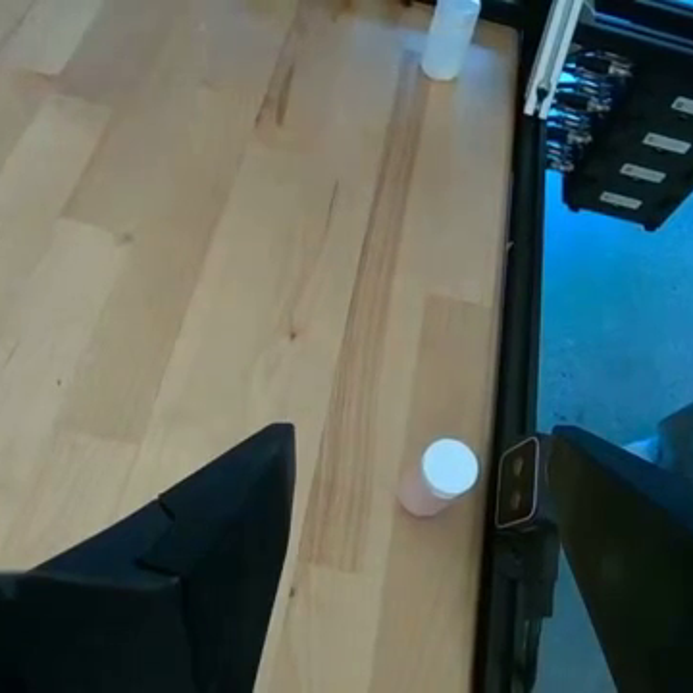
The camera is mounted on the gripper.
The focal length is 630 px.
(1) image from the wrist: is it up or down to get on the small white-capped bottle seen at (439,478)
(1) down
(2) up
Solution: 1
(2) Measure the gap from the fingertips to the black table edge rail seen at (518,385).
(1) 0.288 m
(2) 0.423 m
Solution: 1
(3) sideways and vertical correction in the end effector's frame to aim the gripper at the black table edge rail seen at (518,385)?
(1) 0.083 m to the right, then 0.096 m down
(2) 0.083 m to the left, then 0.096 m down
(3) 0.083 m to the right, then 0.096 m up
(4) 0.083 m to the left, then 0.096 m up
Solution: 1
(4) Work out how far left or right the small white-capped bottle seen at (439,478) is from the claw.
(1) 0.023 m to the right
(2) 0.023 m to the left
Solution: 1
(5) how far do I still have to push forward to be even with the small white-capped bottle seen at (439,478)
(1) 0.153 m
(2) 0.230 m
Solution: 1
